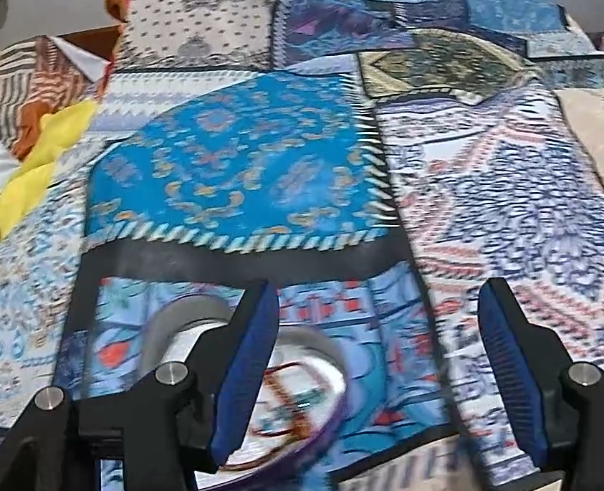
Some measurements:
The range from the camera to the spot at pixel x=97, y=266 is 10 in.
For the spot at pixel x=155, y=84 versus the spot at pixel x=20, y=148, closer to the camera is the spot at pixel x=155, y=84.
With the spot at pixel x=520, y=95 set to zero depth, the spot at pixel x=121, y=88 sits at 8 in.
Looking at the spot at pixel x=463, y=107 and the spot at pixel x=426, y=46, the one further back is the spot at pixel x=426, y=46.
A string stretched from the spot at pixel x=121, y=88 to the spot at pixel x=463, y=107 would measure 17 in.
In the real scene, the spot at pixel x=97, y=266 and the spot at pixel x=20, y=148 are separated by 25 in, point to point.
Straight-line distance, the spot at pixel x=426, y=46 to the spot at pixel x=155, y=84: 14 in.
